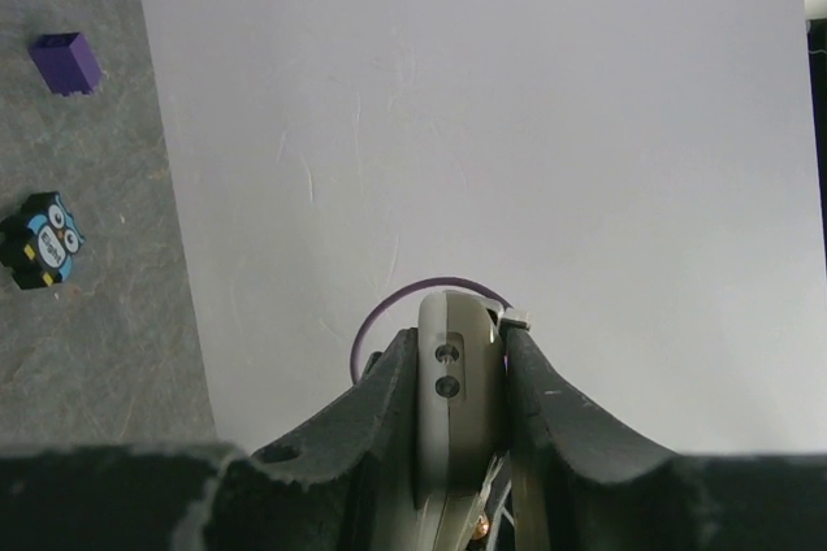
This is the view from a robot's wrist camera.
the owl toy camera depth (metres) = 0.403
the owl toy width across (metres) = 0.063
